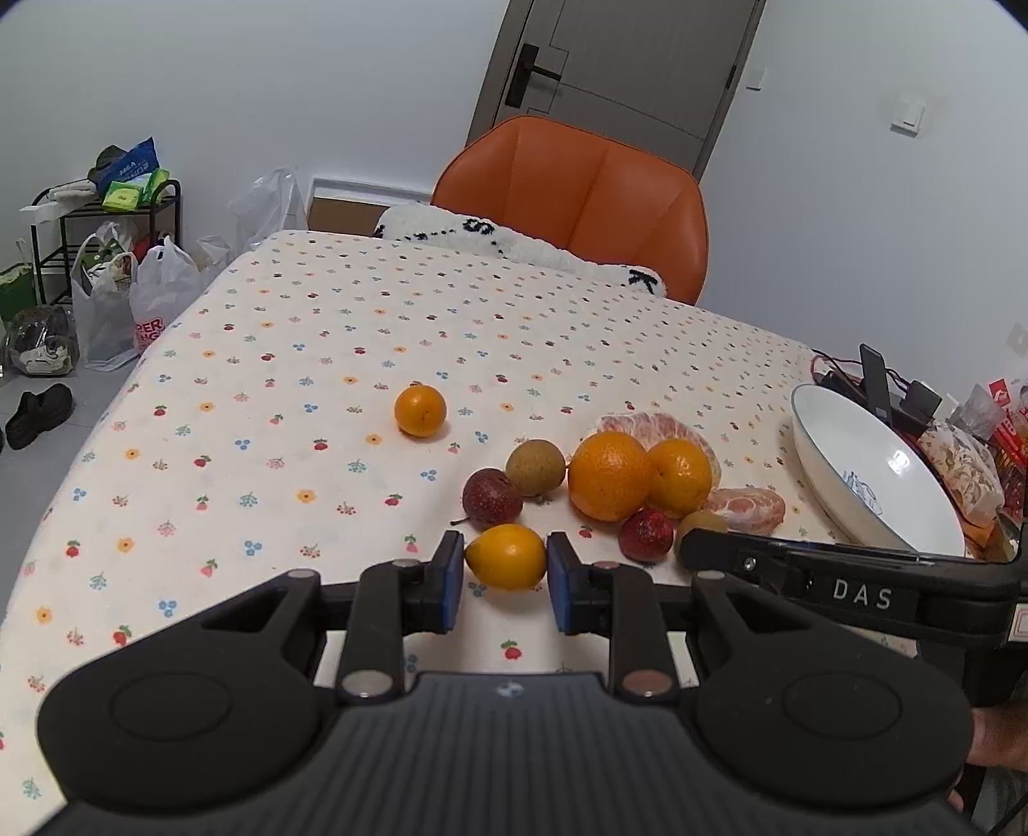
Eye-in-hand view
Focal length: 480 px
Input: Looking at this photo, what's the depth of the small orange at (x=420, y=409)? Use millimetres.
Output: Roughly 227 millimetres from the viewpoint.
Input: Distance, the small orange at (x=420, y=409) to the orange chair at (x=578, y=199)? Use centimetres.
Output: Around 71.4 centimetres.
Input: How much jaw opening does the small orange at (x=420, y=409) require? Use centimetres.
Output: Close to 2.7 centimetres.
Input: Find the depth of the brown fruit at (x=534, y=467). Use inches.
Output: It's 8.5 inches away.
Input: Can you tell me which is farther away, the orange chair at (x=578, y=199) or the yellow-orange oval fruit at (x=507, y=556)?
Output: It's the orange chair.
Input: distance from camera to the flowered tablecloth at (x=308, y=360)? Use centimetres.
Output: Its depth is about 26.0 centimetres.
